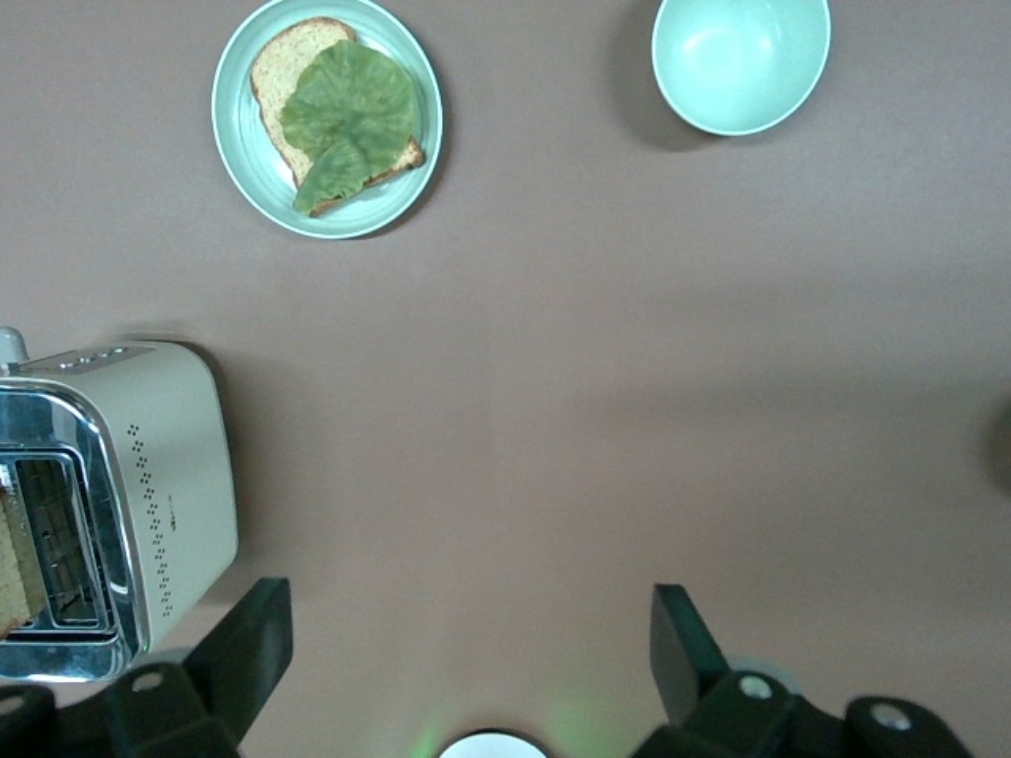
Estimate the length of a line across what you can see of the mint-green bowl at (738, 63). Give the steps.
Physical span ≈ 13.1 cm
Edges: (653, 67), (823, 67)
Span in the image = 823 - 653 = 170 px
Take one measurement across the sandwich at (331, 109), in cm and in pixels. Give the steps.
Physical span ≈ 13.3 cm
Edges: (268, 133), (412, 80)
Span in the image = √((412 - 268)² + (133 - 80)²) = 153 px
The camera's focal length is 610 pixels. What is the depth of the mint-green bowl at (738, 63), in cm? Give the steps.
Depth = focal length · physical span / span in the image = 610 · 13.1 / 170 = 47.0 cm
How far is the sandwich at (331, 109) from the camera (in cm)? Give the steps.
Depth = focal length · physical span / span in the image = 610 · 13.3 / 153 = 53.0 cm
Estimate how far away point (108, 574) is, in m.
0.46
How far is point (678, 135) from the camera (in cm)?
53.7
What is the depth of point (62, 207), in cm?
57.0
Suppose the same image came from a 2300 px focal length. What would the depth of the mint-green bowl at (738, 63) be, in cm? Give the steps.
Depth = focal length · physical span / span in the image = 2300 · 13.1 / 170 = 177.2 cm
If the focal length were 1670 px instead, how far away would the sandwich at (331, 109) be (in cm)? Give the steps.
Depth = focal length · physical span / span in the image = 1670 · 13.3 / 153 = 145.2 cm
